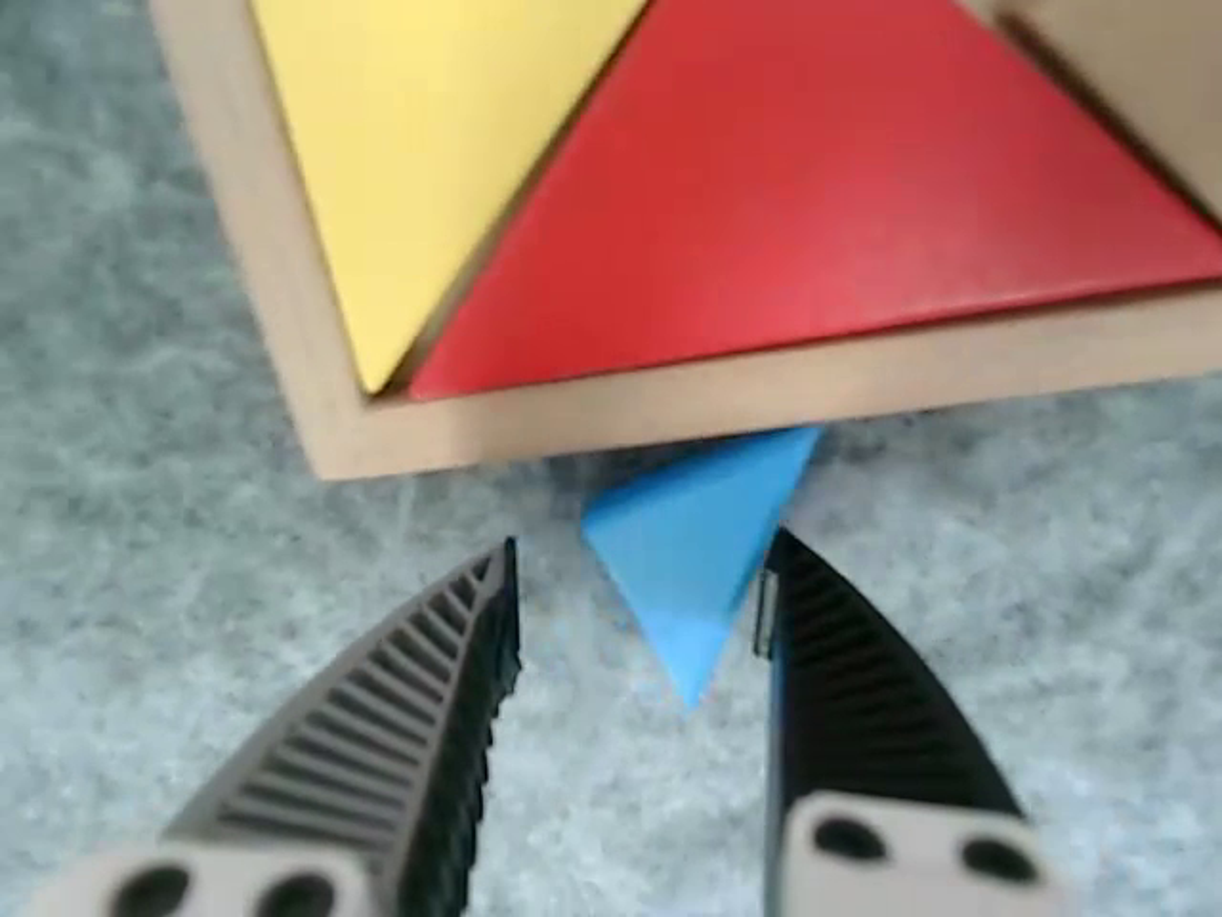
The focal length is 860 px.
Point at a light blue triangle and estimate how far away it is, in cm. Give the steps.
Position in the image: (701, 535)
Edges: (599, 496), (754, 567)
Size in the image = √((754 − 599)² + (567 − 496)²) = 170 px
Physical size ≈ 2.4 cm
Distance from the camera = focal length × physical size / size in the image = 860 × 2.4 / 170 = 12.1 cm
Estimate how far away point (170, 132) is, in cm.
10.7
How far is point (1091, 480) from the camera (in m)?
0.121
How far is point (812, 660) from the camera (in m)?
0.100
